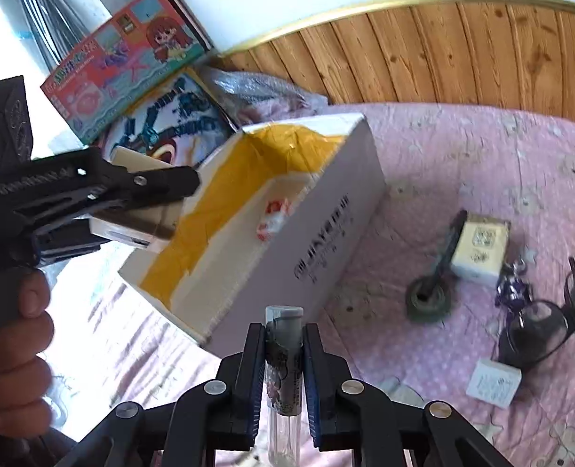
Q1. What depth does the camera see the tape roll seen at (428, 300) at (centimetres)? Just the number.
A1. 25.3

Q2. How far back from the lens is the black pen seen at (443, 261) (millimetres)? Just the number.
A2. 264

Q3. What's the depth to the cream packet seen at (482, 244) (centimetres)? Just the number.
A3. 24.6

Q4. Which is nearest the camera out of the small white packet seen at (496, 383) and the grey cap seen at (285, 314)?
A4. grey cap

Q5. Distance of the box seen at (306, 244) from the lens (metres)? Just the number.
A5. 0.266

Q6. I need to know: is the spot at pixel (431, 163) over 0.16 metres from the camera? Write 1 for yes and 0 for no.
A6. 1

